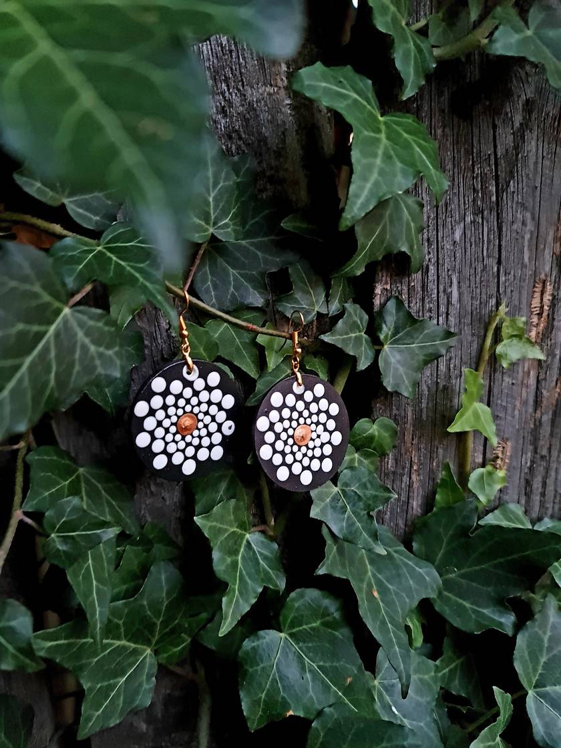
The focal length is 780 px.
Compute the depth of the heart-shaped leaf at 373,139 in camera coordinates. Measure in millimetres. No need to be exact. Answer: 276
How far off is the gold ear wire hook at 185,336 from whoever took this picture? Measure in millimetres. No need to be exact. Answer: 284
How far back from the lens is the earring at 185,416? Measure in millimetres. No need to be exact. Answer: 282
Which of the two, pixel 139,169 or pixel 394,568, is further from the camera? Answer: pixel 394,568
Report the point-to-point distance between the gold ear wire hook at 185,336 and the heart-shaped leaf at 373,139. Measure in millimetres. No need to be exact. Answer: 97
